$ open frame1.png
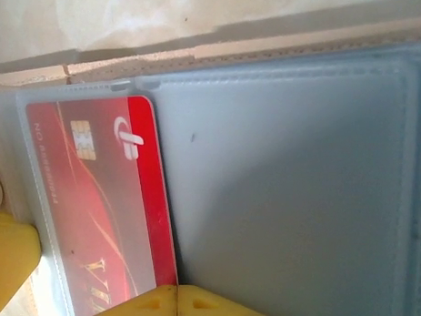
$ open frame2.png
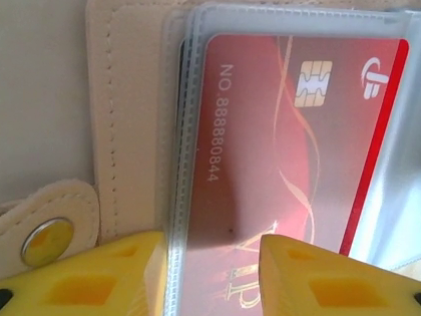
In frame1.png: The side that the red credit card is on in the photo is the left.
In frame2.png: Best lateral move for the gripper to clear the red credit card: left.
